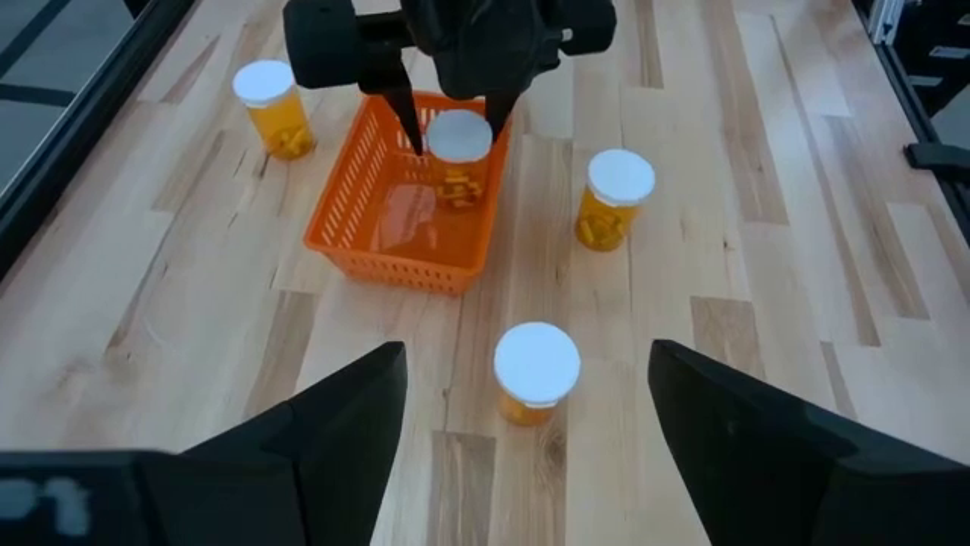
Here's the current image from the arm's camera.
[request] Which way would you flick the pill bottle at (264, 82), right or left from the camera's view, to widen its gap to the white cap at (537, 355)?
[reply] Left
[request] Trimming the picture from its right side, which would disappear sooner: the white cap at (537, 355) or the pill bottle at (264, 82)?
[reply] The white cap
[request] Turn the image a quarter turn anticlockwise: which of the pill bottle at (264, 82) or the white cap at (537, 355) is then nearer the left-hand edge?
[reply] The pill bottle
